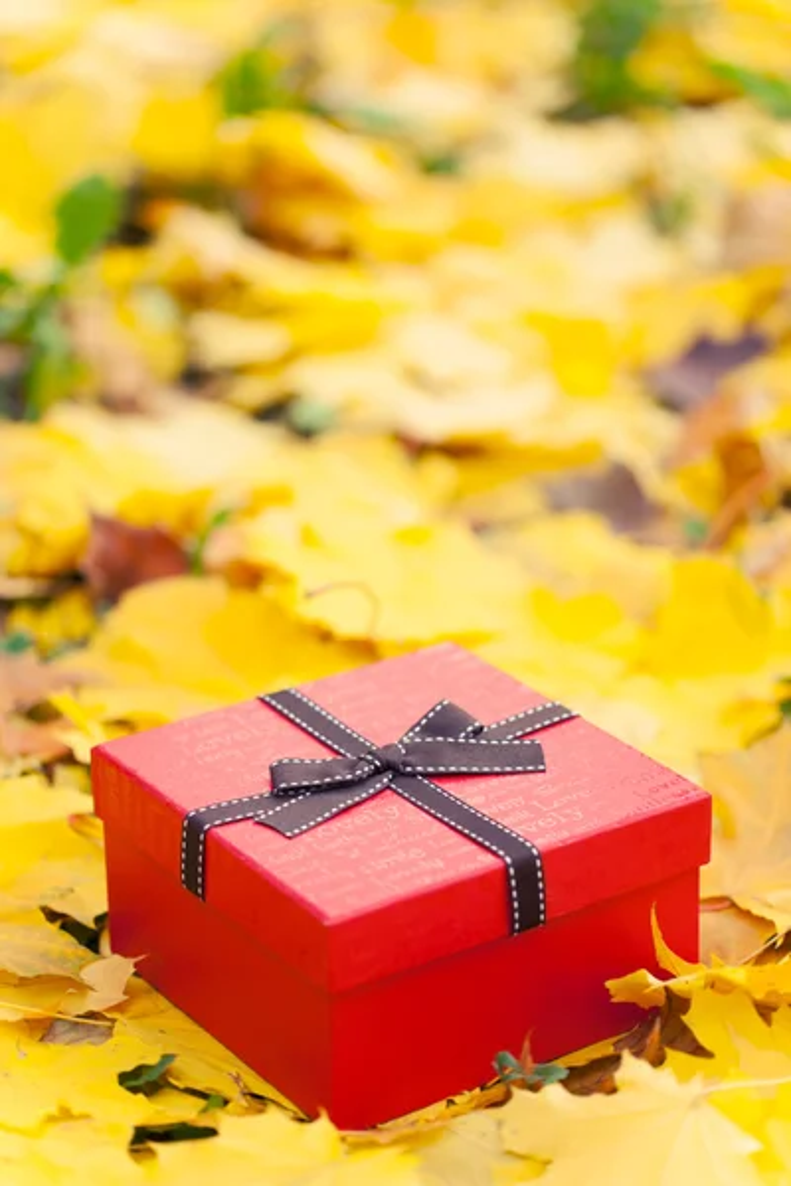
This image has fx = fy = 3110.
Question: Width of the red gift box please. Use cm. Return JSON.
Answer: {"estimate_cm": 15.6}

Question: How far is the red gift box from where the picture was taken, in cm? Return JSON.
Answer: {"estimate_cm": 100.4}

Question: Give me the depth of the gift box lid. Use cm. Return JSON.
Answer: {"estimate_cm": 103.4}

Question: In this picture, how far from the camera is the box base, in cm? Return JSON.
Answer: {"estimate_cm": 101.8}

